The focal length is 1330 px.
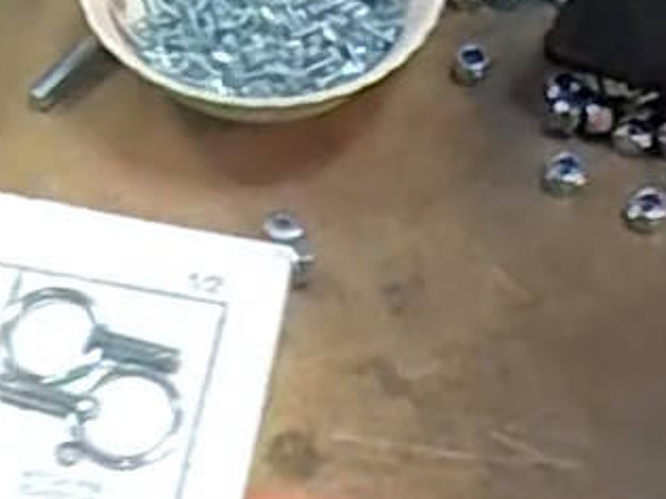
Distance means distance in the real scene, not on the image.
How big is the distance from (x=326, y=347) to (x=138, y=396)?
0.161 metres

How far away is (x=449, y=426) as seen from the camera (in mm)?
490

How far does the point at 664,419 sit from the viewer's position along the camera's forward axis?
497 mm

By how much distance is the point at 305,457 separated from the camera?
18.81 inches

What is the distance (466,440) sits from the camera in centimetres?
48.7

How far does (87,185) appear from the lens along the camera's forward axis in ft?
1.807

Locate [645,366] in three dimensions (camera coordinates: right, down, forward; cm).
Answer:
(11.8, 4.5, 51.1)

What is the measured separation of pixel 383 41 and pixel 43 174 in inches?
5.99

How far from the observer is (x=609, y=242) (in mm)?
545

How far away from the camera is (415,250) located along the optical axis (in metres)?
0.534

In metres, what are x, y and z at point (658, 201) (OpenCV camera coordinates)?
(0.132, -0.019, 0.551)

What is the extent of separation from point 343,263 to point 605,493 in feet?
0.441

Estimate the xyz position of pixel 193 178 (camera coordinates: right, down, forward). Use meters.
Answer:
(-0.059, -0.030, 0.559)

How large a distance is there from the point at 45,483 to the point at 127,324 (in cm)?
5.1

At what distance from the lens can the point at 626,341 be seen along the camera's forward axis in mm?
517

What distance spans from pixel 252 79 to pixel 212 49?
2.6cm

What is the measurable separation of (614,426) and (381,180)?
0.140 meters

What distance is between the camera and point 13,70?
59.1cm
